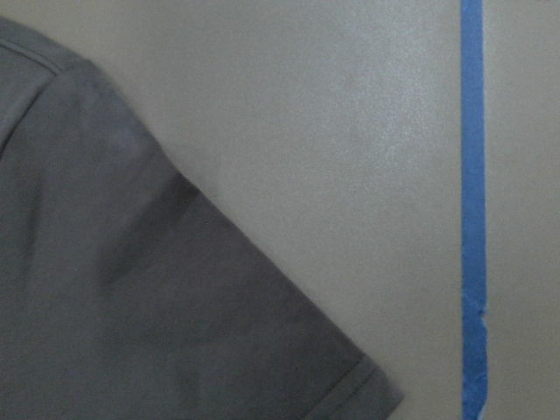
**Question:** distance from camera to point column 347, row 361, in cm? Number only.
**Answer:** 16.7

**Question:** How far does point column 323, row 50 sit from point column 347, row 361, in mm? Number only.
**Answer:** 142

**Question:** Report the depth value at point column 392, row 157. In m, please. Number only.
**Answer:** 0.182

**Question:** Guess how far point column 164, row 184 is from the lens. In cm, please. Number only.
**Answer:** 18.6

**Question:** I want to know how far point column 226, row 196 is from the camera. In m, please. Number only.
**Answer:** 0.184

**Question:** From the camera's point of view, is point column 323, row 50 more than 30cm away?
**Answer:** No

